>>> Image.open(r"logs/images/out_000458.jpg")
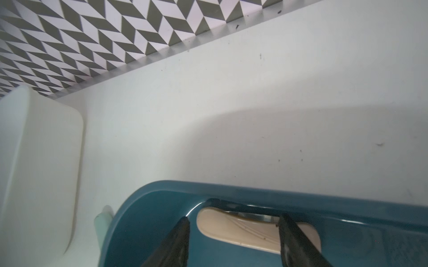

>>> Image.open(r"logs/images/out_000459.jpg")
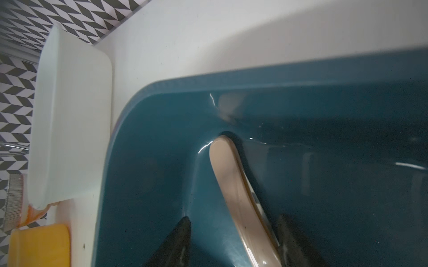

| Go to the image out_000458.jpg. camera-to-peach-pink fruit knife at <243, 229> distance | 4 inches |
